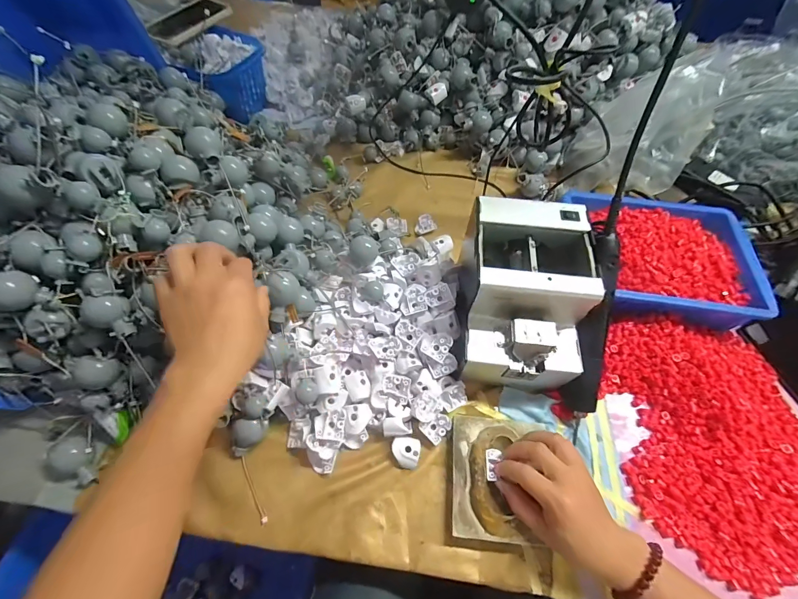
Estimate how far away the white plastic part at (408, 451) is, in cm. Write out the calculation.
Opposite edges: (406, 436), (406, 469)
Physical size ≈ 3.6 cm
Apparent size = 469 - 436 = 33 px
Focal length ≈ 350 px
Distance = focal length * physical size / apparent size = 350 * 3.6 / 33 = 38.2 cm
